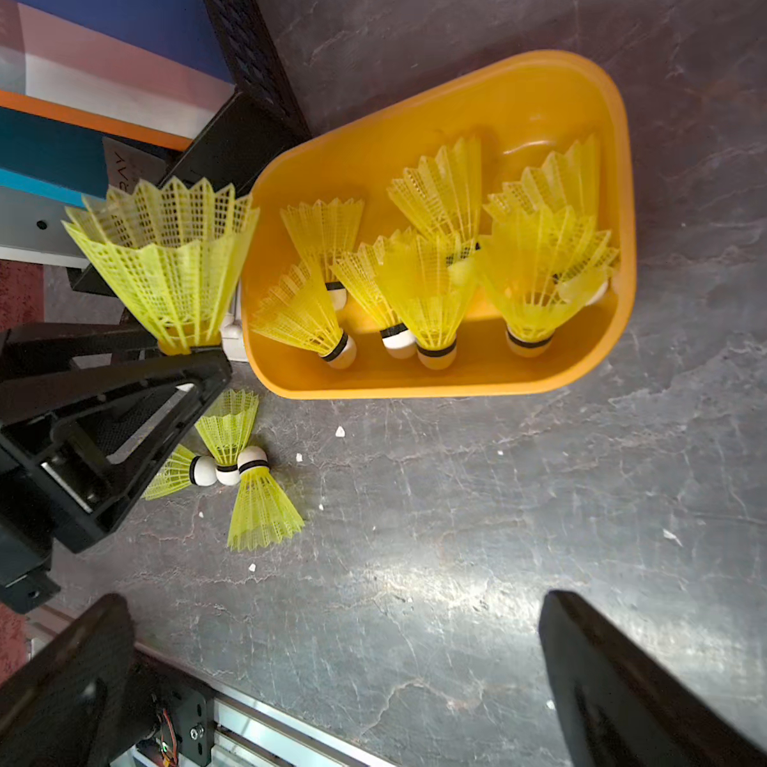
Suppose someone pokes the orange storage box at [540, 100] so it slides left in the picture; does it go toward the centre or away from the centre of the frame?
toward the centre

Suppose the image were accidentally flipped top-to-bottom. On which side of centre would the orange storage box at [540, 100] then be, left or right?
right

